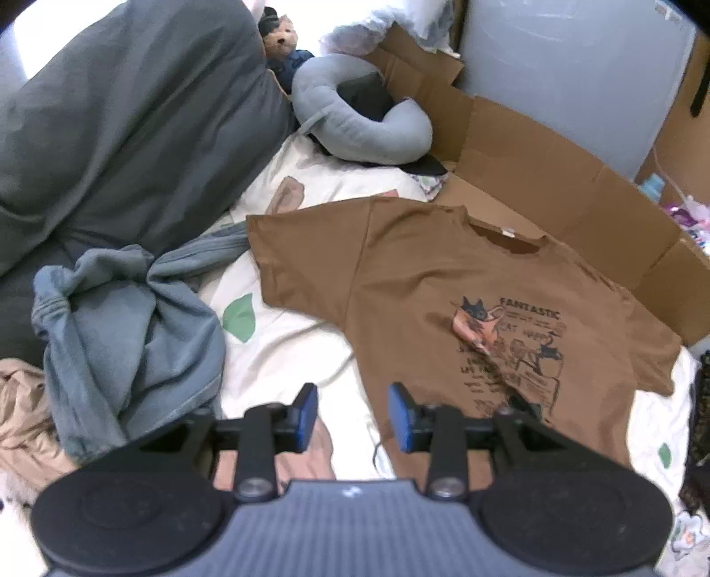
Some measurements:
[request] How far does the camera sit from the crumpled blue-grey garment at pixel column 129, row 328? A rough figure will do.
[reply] In camera coordinates, the crumpled blue-grey garment at pixel column 129, row 328 has a depth of 313 millimeters.
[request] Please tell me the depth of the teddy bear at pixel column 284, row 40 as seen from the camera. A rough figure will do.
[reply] The z-distance from the camera to the teddy bear at pixel column 284, row 40 is 462 millimeters.
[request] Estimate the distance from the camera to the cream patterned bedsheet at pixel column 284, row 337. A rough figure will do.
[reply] The distance from the camera to the cream patterned bedsheet at pixel column 284, row 337 is 430 millimeters.
